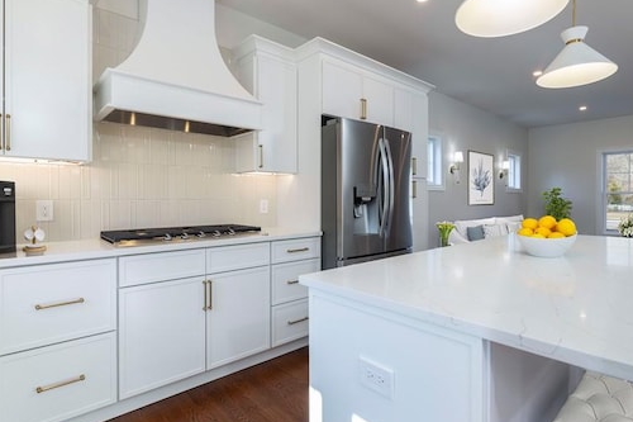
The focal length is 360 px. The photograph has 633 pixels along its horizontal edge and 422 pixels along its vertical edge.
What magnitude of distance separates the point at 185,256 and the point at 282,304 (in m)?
0.81

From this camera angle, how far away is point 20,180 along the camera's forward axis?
215 centimetres

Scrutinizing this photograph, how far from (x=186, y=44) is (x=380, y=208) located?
186 cm

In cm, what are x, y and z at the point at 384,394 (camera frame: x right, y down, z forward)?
(19, 51, 99)

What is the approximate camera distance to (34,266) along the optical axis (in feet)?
5.79

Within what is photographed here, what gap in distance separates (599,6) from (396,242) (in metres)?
2.51

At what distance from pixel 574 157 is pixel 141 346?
309 inches

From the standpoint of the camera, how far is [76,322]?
6.15 feet

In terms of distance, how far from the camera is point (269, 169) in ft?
9.43

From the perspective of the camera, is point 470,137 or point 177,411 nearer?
point 177,411

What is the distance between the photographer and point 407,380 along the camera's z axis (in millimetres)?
930

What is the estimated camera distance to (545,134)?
713 cm

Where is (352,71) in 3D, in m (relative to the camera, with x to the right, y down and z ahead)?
(0.33, -1.22, 3.08)

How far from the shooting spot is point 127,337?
2.02 meters

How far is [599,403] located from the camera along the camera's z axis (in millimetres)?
962

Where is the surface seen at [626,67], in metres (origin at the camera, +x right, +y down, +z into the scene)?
(3.60, -1.66, 3.85)

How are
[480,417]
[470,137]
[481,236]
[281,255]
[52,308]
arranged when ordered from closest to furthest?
[480,417] → [52,308] → [281,255] → [481,236] → [470,137]

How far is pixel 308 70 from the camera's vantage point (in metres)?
2.95

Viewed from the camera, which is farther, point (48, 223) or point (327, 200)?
point (327, 200)

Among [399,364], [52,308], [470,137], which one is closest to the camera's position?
[399,364]

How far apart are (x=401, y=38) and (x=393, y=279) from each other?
2.93 m

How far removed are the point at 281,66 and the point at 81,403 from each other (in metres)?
2.55
